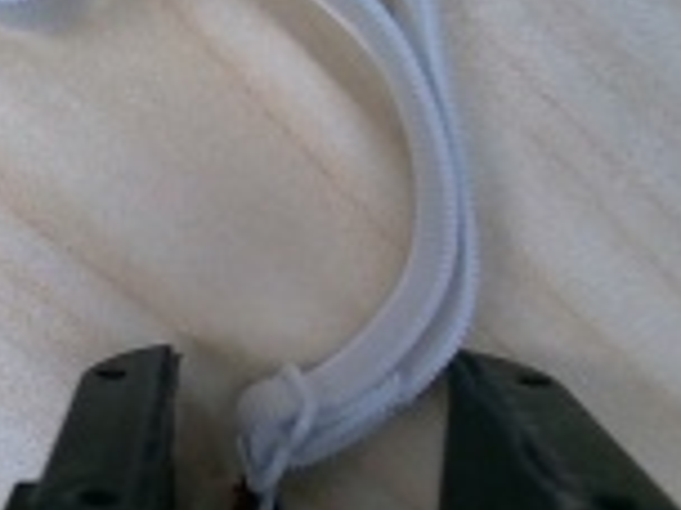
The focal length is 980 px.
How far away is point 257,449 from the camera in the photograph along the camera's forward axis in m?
0.099

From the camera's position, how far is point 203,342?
108 mm

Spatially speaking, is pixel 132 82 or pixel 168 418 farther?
pixel 132 82

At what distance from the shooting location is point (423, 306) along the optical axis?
10.8 cm

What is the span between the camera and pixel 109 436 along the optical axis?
7.5cm

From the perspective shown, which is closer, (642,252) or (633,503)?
(633,503)

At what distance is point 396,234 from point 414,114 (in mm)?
13

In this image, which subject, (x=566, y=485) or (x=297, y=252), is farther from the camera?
(x=297, y=252)

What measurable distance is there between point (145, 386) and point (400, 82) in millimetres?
45

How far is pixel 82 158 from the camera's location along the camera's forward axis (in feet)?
0.345

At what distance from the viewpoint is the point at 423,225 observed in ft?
0.359

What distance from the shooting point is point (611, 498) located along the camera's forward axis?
70mm

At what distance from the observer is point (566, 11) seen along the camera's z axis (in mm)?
110

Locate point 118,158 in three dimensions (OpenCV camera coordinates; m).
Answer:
(-0.024, -0.010, 0.106)

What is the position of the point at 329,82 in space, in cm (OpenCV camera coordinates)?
(-0.2, -1.8, 10.8)

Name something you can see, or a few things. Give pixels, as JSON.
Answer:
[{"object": "band", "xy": [432, 199]}]

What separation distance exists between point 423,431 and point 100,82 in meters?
0.052
